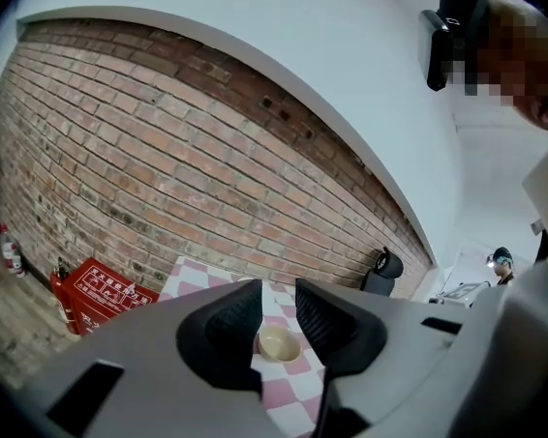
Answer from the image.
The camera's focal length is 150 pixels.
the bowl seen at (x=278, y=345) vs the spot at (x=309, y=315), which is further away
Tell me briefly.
The bowl seen at (x=278, y=345).
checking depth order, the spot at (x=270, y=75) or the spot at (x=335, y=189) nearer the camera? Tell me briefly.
Looks like the spot at (x=270, y=75).
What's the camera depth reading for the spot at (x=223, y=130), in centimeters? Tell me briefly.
Estimated at 43.0 centimeters.
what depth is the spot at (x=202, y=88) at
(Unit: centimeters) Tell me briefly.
36.2 centimeters or so.
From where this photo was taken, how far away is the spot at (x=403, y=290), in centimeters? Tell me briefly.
It's roughly 144.5 centimeters from the lens.
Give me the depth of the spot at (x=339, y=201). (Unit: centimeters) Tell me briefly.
Maybe 65.8 centimeters.
